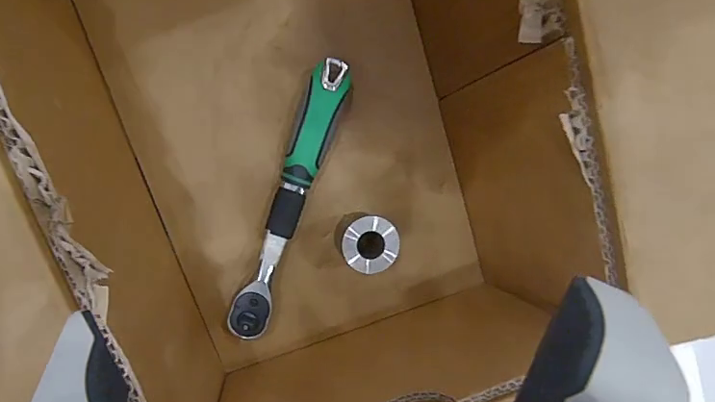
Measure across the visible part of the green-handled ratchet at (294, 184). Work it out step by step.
Actual size: about 20.3 cm
Edges: (241, 338), (339, 58)
Size in the image = sqrt((339 - 241)^2 + (338 - 58)^2) = 297 px
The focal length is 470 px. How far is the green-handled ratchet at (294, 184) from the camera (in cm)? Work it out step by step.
Depth = focal length * actual size / size in the image = 470 * 20.3 / 297 = 32.1 cm
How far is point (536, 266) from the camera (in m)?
0.284
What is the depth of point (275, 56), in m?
0.320
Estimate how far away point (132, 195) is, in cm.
28.9
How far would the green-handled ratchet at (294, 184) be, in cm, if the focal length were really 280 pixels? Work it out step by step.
Depth = focal length * actual size / size in the image = 280 * 20.3 / 297 = 19.1 cm
